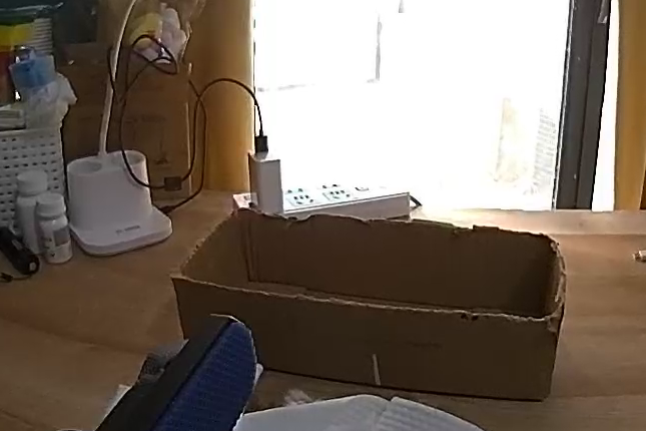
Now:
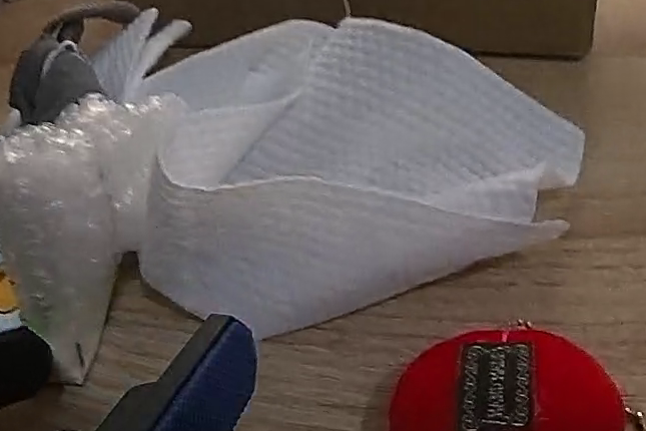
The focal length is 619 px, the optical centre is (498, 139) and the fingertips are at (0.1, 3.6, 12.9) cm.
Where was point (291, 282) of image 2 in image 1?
out of view
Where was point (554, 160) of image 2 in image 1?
out of view
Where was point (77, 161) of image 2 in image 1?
out of view
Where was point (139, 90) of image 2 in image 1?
[242, 425]
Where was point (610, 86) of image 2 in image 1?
[562, 422]
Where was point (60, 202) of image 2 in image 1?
out of view
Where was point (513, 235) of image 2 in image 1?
out of view
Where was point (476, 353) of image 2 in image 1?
out of view
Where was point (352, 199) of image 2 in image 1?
out of view
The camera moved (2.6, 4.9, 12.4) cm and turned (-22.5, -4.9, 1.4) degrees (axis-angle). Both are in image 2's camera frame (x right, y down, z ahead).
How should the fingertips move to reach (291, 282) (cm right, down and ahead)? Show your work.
In image 1: out of view, so can't triangulate
Depth by eye ≈ 15.2 cm
Right of the camera ≈ -5.4 cm
Down from the camera ≈ 3.7 cm
Offset = (right, down, depth) − fingertips = (-5.4, 3.7, 15.2) − (0.1, 3.6, 12.9) = (-5.5, 0.1, 2.3) cm
Would closing now pinch that exact spot? no
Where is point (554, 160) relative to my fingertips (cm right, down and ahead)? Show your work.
In image 1: out of view, so can't triangulate
Depth by eye ≈ 19.7 cm
Right of the camera = (x − centre x) × depth / focal length = (554 − 498) × 19.7 / 619 = 1.8 cm
Down from the camera = (y − centre y) × depth / focal length = (160 − 139) × 19.7 / 619 = 0.7 cm
Offset = (right, down, depth) − fingertips = (1.8, 0.7, 19.7) − (0.1, 3.6, 12.9) = (1.7, -2.9, 6.8) cm
Would closing now pinch that exact spot? no
